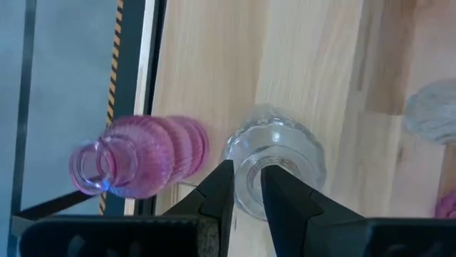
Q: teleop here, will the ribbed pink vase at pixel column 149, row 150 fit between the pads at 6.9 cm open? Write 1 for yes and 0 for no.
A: 1
